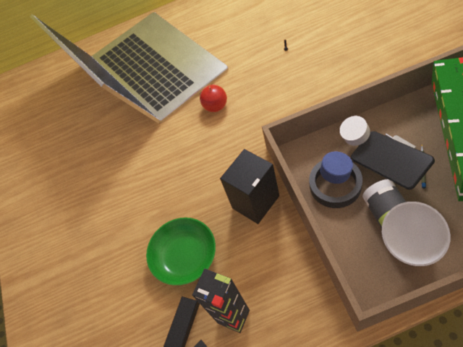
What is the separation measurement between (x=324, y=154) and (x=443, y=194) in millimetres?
230

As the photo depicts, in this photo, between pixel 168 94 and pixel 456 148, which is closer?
pixel 456 148

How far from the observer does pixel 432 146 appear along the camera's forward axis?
2.923ft

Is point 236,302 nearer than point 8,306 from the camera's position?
Yes

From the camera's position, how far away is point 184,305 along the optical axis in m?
0.804

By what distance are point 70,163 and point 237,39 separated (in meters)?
0.498

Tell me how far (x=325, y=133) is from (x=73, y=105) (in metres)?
0.612

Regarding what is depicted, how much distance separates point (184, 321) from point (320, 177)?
14.58 inches

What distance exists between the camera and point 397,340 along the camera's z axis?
1.324 m

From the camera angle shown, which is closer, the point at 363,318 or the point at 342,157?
the point at 363,318

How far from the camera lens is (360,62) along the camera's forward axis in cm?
103.4

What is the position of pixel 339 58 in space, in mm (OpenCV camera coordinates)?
(246, -261, 1050)

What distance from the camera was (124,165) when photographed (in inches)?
39.75

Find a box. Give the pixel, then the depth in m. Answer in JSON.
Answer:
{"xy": [250, 186], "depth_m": 0.785}

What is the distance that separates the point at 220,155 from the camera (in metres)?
0.975

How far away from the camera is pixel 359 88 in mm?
904

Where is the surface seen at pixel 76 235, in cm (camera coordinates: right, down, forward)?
(-31.6, 12.6, 94.1)

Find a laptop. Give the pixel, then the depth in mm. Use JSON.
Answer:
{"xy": [147, 66], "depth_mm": 1135}

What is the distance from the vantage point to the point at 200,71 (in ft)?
3.588
